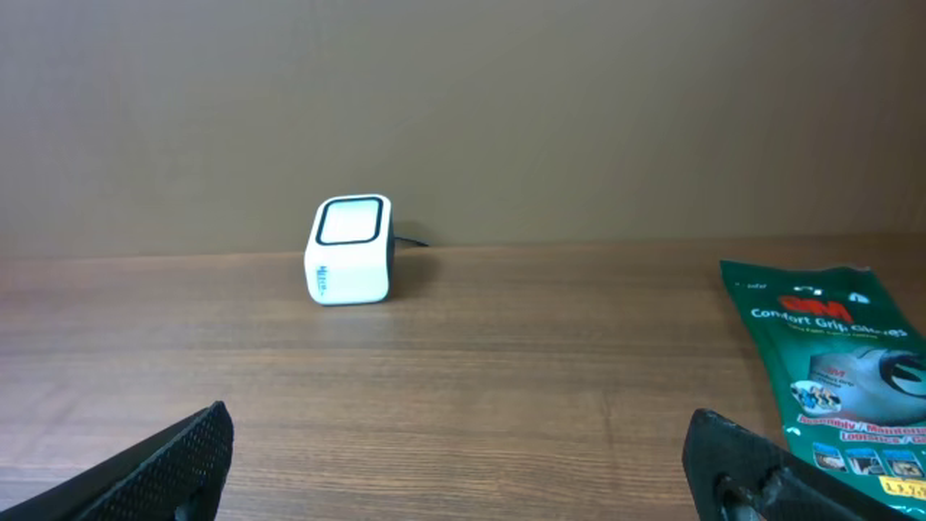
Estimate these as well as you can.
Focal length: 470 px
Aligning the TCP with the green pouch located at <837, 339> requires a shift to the right.
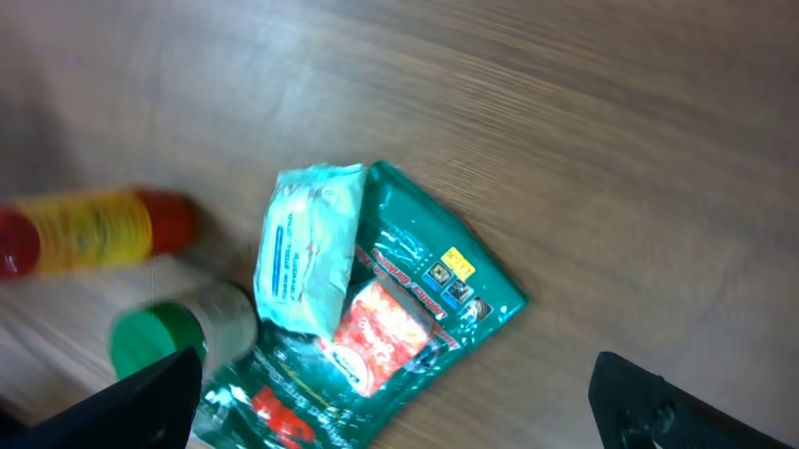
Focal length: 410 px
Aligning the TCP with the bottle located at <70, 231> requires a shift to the left.
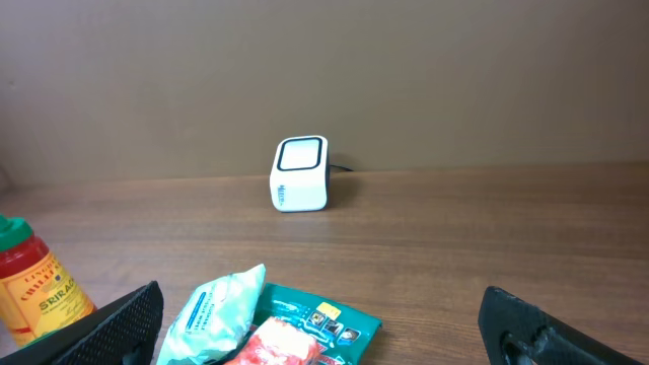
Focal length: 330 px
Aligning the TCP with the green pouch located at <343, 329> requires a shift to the right.
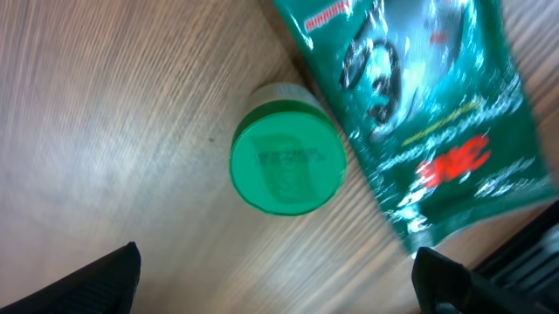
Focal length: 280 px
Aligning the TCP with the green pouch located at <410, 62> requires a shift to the right.
